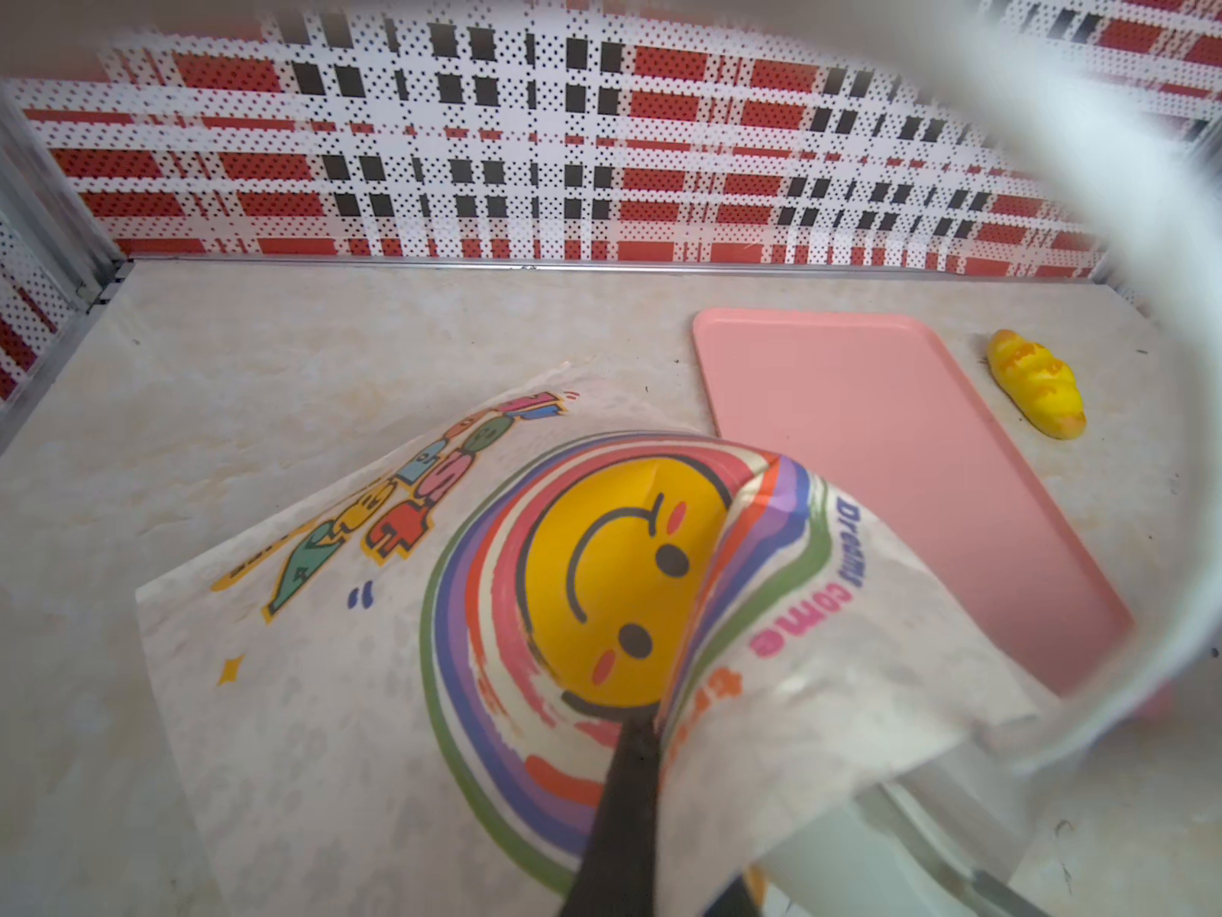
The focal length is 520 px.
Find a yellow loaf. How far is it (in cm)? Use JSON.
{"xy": [1035, 377], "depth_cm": 49.2}
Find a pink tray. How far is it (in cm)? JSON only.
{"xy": [851, 393], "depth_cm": 48.1}
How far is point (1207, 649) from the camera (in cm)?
37.2
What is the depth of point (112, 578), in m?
0.296
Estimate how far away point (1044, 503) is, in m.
0.427
